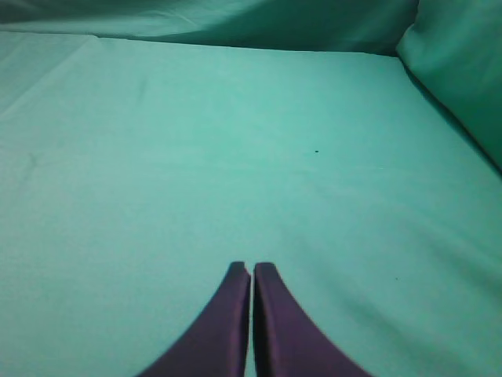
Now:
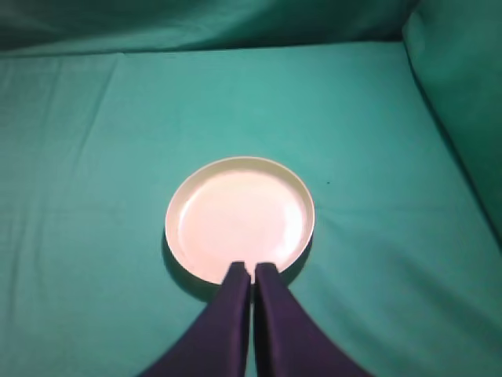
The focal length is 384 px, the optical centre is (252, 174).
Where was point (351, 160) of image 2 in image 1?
[343, 134]
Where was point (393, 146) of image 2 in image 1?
[393, 127]
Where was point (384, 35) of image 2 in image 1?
[378, 52]
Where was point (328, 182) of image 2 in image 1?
[314, 150]
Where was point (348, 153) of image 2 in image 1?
[340, 128]
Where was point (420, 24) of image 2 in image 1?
[417, 32]
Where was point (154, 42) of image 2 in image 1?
[133, 30]
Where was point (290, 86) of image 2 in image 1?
[276, 74]
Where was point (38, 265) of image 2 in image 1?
out of view
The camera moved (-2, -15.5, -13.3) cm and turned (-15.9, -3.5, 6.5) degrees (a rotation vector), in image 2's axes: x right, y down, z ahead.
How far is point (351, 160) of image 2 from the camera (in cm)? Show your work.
Match in image 1: (343, 134)
Lens distortion: small
With the camera's turn undone = (343, 134) rotated by (15.9, 3.5, -6.5) degrees = (364, 6)
Shift in y = 6 - 160 = -154 px
Pixels from centre = 6 - 174 = -168 px
Depth = (focal length * move down - pixels from centre * move ahead) / shift = (384 * (-15.5) - (-168) * (-13.3)) / (-154) = (-5952 - 2234.4) / (-154) = -8186.4 / (-154) = 53.2 cm
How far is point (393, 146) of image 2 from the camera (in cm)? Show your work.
Match in image 1: (393, 127)
Lens distortion: small
With the camera's turn undone = (393, 127) rotated by (15.9, 3.5, -6.5) degrees = (420, -10)
Shift in y = -10 - 146 = -156 px
Pixels from centre = -10 - 174 = -184 px
Depth = (focal length * move down - pixels from centre * move ahead) / shift = (384 * (-15.5) - (-184) * (-13.3)) / (-156) = (-5952 - 2447.2) / (-156) = -8399.2 / (-156) = 53.8 cm
